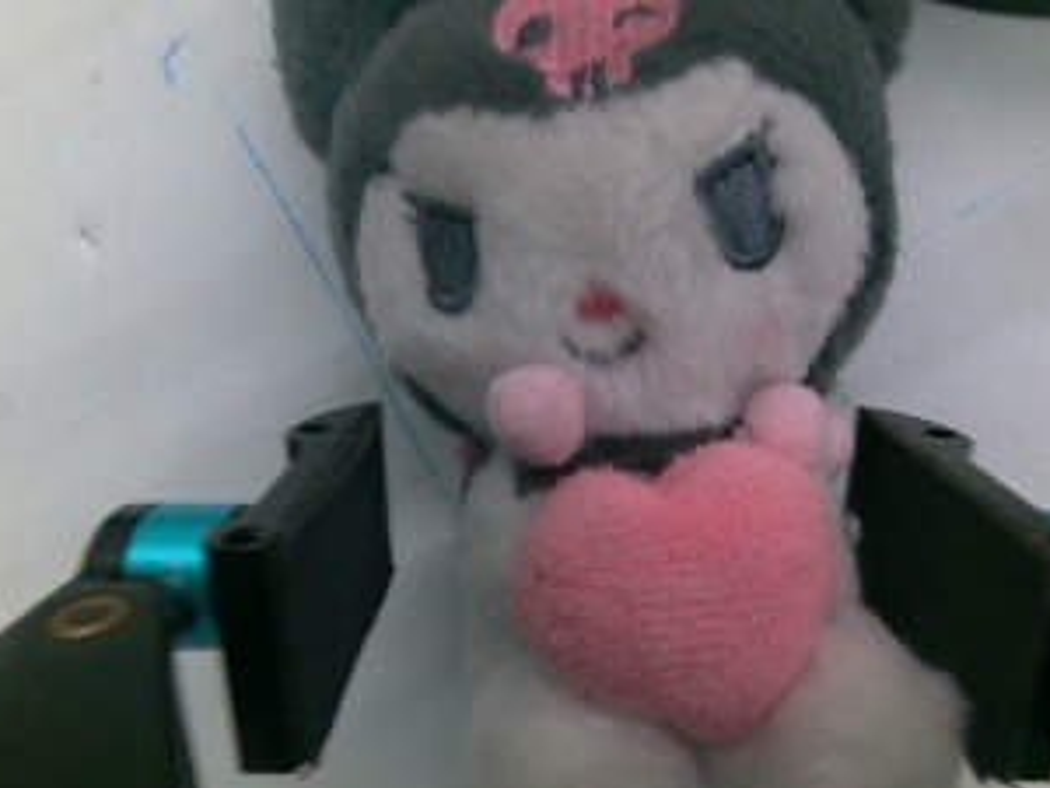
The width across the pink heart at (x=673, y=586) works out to 0.026m.
